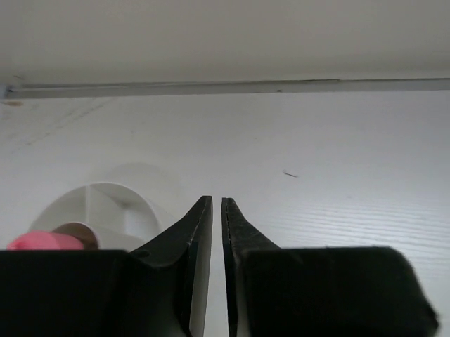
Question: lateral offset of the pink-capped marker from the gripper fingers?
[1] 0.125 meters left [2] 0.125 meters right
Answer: 1

